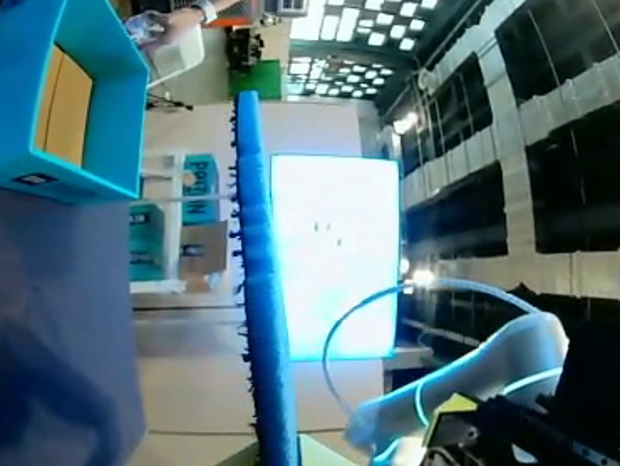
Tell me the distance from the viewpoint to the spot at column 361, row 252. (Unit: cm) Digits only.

180

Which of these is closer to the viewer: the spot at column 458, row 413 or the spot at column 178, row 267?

spot at column 458, row 413

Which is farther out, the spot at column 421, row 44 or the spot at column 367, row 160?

spot at column 421, row 44

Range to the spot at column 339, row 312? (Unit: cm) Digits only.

178

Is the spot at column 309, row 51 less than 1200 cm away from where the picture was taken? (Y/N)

Y

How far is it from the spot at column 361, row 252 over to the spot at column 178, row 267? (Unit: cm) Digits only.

95

